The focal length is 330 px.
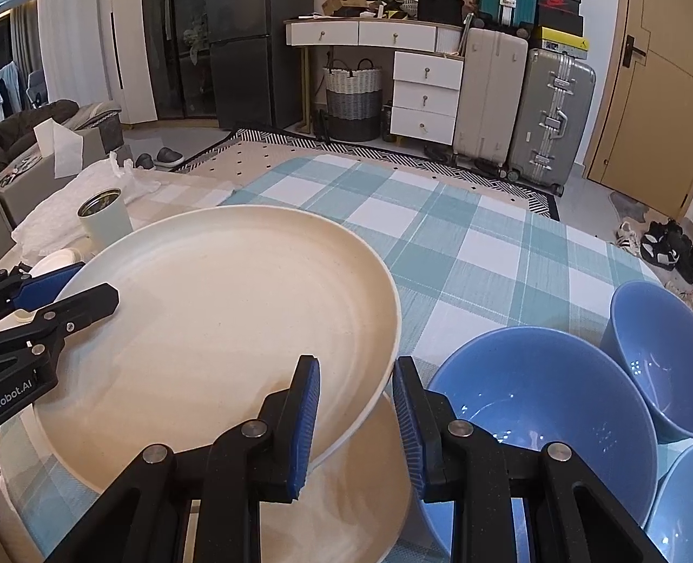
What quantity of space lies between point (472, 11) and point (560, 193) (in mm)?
1159

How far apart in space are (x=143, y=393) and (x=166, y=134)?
3045mm

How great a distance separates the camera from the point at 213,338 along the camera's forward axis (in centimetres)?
16.2

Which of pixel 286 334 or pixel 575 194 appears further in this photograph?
pixel 575 194

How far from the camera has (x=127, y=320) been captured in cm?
15.9

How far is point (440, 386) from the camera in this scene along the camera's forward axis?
0.18m

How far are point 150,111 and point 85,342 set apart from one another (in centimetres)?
365.0

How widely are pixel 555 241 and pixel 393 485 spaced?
1.402 feet

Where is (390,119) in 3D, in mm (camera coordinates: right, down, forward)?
(264, -997, 1856)

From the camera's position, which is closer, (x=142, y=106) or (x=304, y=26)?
(x=304, y=26)

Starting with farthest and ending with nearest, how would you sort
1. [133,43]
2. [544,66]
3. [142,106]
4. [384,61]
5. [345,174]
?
[142,106] → [133,43] → [384,61] → [544,66] → [345,174]

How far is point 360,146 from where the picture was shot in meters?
1.93

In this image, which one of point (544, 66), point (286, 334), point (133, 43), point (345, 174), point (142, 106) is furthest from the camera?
point (142, 106)

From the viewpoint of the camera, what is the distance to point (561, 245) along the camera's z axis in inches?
16.84

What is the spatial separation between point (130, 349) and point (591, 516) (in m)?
0.20

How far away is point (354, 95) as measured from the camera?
71.01 inches

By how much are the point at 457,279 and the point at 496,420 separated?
7.30 inches

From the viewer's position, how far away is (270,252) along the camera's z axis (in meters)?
0.18

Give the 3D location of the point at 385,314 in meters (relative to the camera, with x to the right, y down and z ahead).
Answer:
(0.017, 0.015, 0.146)

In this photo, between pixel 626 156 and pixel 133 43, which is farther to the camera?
pixel 133 43

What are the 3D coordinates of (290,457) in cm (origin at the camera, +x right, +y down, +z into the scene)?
(-1.3, 4.0, 6.7)

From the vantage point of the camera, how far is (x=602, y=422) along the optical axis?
17.7cm

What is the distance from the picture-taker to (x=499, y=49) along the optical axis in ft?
4.09
